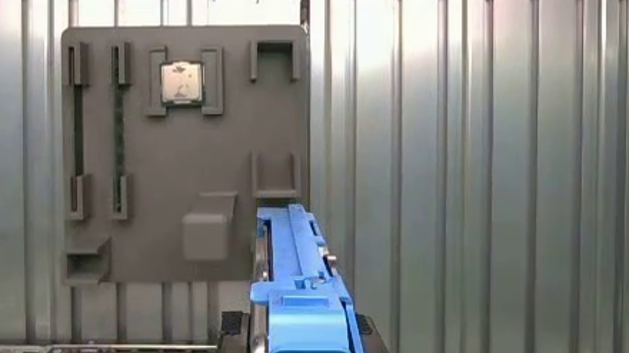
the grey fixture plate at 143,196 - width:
201 mm
